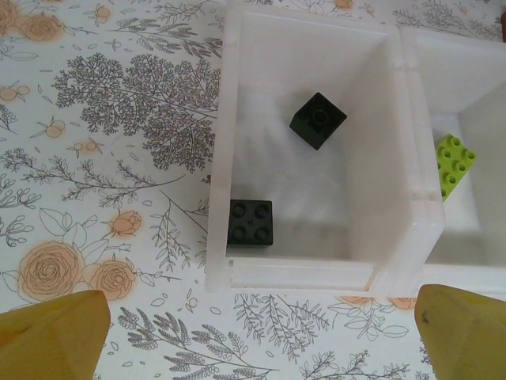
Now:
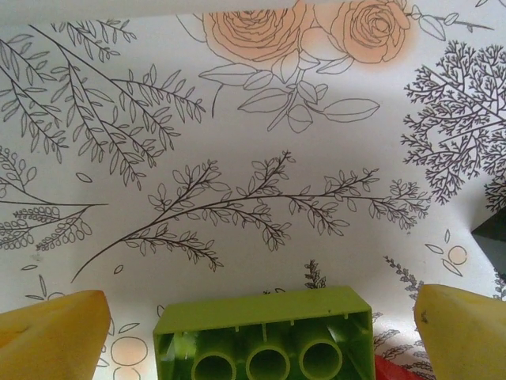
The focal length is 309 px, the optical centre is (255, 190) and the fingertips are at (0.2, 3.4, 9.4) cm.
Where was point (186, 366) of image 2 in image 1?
out of view
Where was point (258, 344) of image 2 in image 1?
out of view
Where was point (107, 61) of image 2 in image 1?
[287, 296]
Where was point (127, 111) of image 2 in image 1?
[294, 321]
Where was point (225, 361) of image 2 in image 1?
out of view
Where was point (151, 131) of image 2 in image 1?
[304, 332]
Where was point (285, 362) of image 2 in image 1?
out of view
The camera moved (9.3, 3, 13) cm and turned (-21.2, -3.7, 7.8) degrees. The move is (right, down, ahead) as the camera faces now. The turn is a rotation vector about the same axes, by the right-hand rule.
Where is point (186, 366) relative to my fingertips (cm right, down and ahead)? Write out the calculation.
Match in image 1: out of view, so can't triangulate
Estimated depth ~ 10.2 cm
Right of the camera = (x - centre x) * depth / focal length = (186 - 255) * 10.2 / 309 = -2.3 cm
Down from the camera = (y - centre y) * depth / focal length = (366 - 190) * 10.2 / 309 = 5.8 cm
Offset = (right, down, depth) - fingertips = (-2.3, 5.8, 10.2) - (0.2, 3.4, 9.4) = (-2.5, 2.4, 0.8) cm
If I closed now, would that point be between the fingertips? no
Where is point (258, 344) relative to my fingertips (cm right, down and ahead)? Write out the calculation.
Match in image 1: out of view, so can't triangulate
Estimated depth ~ 9.3 cm
Right of the camera = (x - centre x) * depth / focal length = (258 - 255) * 9.3 / 309 = 0.1 cm
Down from the camera = (y - centre y) * depth / focal length = (344 - 190) * 9.3 / 309 = 4.6 cm
Offset = (right, down, depth) - fingertips = (0.1, 4.6, 9.3) - (0.2, 3.4, 9.4) = (-0.1, 1.2, -0.1) cm
If I closed now, would that point be between the fingertips? maybe
